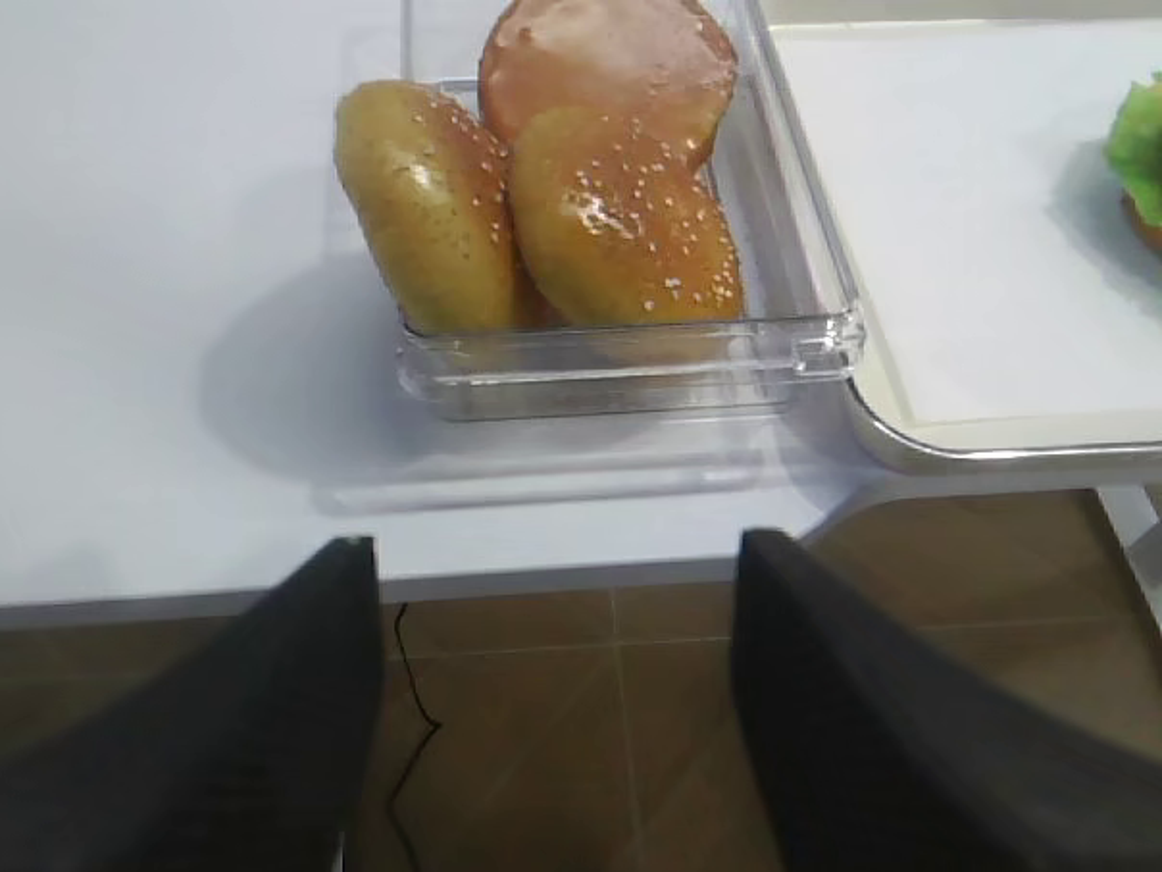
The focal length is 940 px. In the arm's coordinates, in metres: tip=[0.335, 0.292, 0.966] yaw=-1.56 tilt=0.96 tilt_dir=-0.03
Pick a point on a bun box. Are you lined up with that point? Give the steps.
Bun box: pixel (805, 349)
Spot straight below the gripper: (516, 840)
Error right in the picture ~ 0.082 m
Error up in the picture ~ 0.125 m
Picture right, in the arm's axes = (cos(yaw), sin(yaw)) = (cos(-1.56), sin(-1.56)) = (0.011, -1.000)
Picture up, in the arm's axes = (-sin(yaw), cos(yaw)) = (1.000, 0.011)
Move = error right * picture right + error up * picture up = 0.082 * (0.011, -1.000) + 0.125 * (1.000, 0.011) = (0.126, -0.081) m
Goal = tip + move = (0.335, 0.292) + (0.126, -0.081) = (0.461, 0.211) m
Length of the move = sqrt(0.126**2 + (-0.081)**2) = 0.150 m
Lined up (within 0.02 m)? 0.150 >= 0.02, so no
